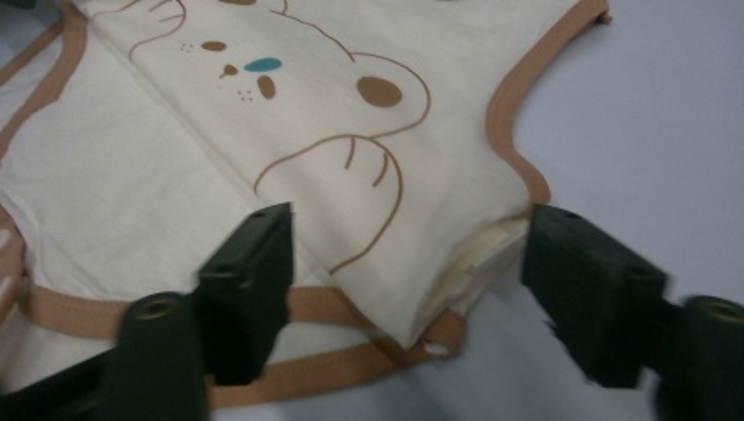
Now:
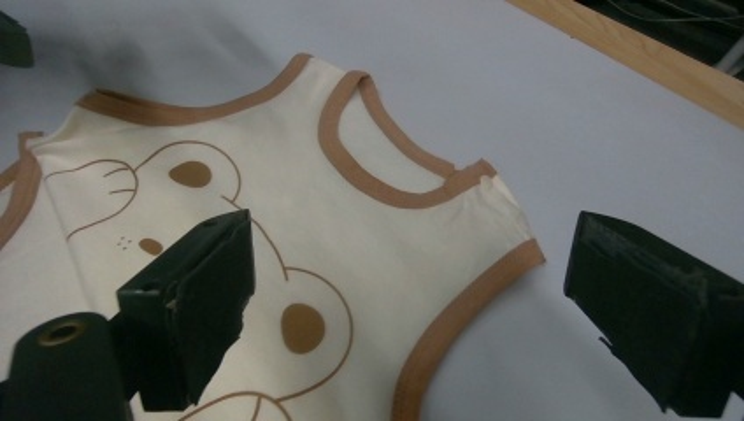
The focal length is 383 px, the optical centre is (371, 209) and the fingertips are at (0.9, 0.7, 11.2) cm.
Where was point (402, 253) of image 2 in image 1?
[462, 31]
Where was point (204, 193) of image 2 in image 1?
[254, 9]
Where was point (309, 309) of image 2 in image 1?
[382, 80]
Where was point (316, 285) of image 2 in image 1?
[383, 63]
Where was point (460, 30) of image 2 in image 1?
out of view
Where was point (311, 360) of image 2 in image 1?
[395, 111]
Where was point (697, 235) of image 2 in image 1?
out of view
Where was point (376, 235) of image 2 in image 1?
[433, 22]
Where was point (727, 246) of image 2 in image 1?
out of view
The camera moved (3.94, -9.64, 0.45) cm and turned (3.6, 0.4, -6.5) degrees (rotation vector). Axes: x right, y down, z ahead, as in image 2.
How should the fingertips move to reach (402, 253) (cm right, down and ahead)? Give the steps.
In image 1: (462, 31)
Lens distortion: small
Without the rotation = (462, 31) rotated by (-3.6, -0.4, 6.5) degrees = (475, 71)
Shift in y = 71 − 253 = -182 px
Pixels from centre = 71 − 209 = -138 px
Depth = (focal length × move down − pixels from centre × move ahead) ÷ shift = (383 × (-9.64) − (-138) × 0.45) ÷ (-182) = (-3692.12 − (-62.1)) ÷ (-182) = -3630.02 ÷ (-182) = 19.9 cm
Right of the camera = (x − centre x) × depth ÷ focal length = (402 − 371) × 19.9 ÷ 383 = 1.6 cm
Down from the camera = (y − centre y) × depth ÷ focal length = (253 − 209) × 19.9 ÷ 383 = 2.3 cm
From the fingertips = (right, down, depth) − fingertips = (1.6, 2.3, 19.9) − (0.9, 0.7, 11.2) = (0.7, 1.6, 8.7) cm
Between the fingers? no
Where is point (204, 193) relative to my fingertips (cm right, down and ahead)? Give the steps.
In image 1: (254, 9)
Lens distortion: small
Without the rotation = (254, 9) rotated by (-3.6, -0.4, 6.5) degrees = (276, 27)
Shift in y = 27 − 193 = -166 px
Pixels from centre = 27 − 209 = -182 px
Depth = (focal length × move down − pixels from centre × move ahead) ÷ shift = (383 × (-9.64) − (-182) × 0.45) ÷ (-166) = (-3692.12 − (-81.9)) ÷ (-166) = -3610.22 ÷ (-166) = 21.7 cm
Right of the camera = (x − centre x) × depth ÷ focal length = (204 − 371) × 21.7 ÷ 383 = -9.5 cm
Down from the camera = (y − centre y) × depth ÷ focal length = (193 − 209) × 21.7 ÷ 383 = -0.9 cm
From the fingertips = (right, down, depth) − fingertips = (-9.5, -0.9, 21.7) − (0.9, 0.7, 11.2) = (-10.4, -1.6, 10.5) cm
Between the fingers? no
